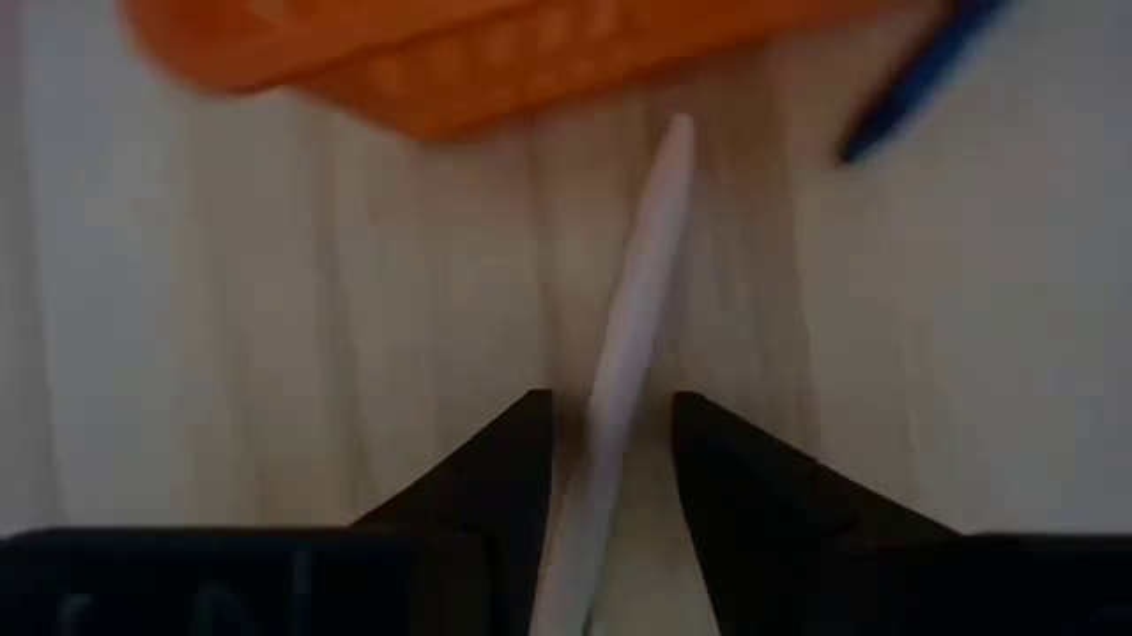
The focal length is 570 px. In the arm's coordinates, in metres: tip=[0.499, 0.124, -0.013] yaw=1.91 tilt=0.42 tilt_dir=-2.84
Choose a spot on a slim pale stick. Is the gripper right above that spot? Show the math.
Slim pale stick: pixel (623, 361)
Where the gripper would land: (622, 422)
Gap right in the picture ≈ -0.001 m
Gap up in the picture ≈ 0.012 m
Picture right, in the arm's axes = (cos(yaw), sin(yaw)) = (cos(1.91), sin(1.91)) = (-0.333, 0.943)
Picture up, in the arm's axes = (-sin(yaw), cos(yaw)) = (-0.943, -0.333)
Move = gap right * picture right + gap up * picture up = -0.001 * (-0.333, 0.943) + 0.012 * (-0.943, -0.333) = (-0.011, -0.005) m
New position = tip + move = (0.499, 0.124) + (-0.011, -0.005) = (0.488, 0.119) m
Distance to move = sqrt((-0.011)^2 + (-0.005)^2) = 0.012 m
Lined up (within 0.02 m)? 0.012 < 0.02, so yes
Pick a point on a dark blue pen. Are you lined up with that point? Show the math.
Dark blue pen: pixel (920, 80)
Where the gripper would land: (622, 422)
Gap right in the picture ≈ 0.053 m
Gap up in the picture ≈ 0.062 m
Picture right, in the arm's axes = (cos(yaw), sin(yaw)) = (cos(1.91), sin(1.91)) = (-0.333, 0.943)
Picture up, in the arm's axes = (-sin(yaw), cos(yaw)) = (-0.943, -0.333)
Move = gap right * picture right + gap up * picture up = 0.053 * (-0.333, 0.943) + 0.062 * (-0.943, -0.333) = (-0.076, 0.029) m
New position = tip + move = (0.499, 0.124) + (-0.076, 0.029) = (0.423, 0.153) m
Distance to move = sqrt((-0.076)^2 + 0.029^2) = 0.081 m
Lined up (within 0.02 m)? 0.081 >= 0.02, so no
